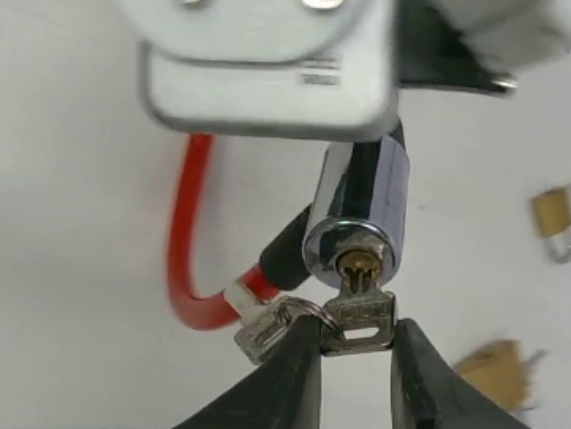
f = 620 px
In camera coordinates, the spot at pixel (413, 303) has a depth of 39.8 centimetres.
Compared with the spot at pixel (59, 214), the spot at pixel (423, 292) is farther from the lens by 9.5 centimetres.
Between the spot at pixel (163, 184) and the spot at pixel (538, 350), the one more in the foreground is the spot at pixel (163, 184).
For the spot at pixel (555, 320) versus the spot at pixel (113, 32), closer to the camera is the spot at pixel (113, 32).
